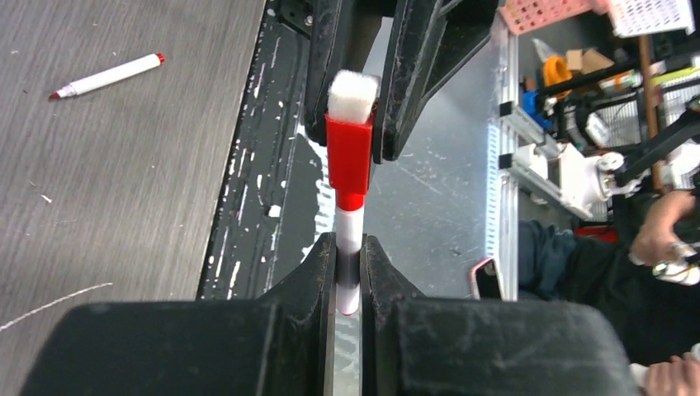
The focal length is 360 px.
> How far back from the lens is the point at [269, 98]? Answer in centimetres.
The estimated depth of the point at [269, 98] from the camera is 36.8 cm.
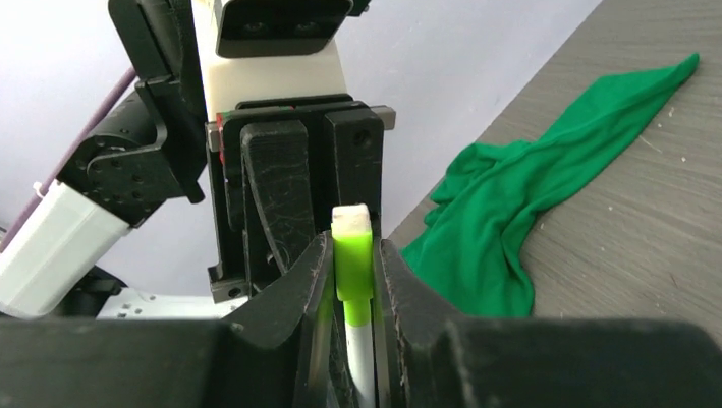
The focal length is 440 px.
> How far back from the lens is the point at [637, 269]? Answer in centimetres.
The estimated depth of the point at [637, 269] from the camera is 35.0 cm.
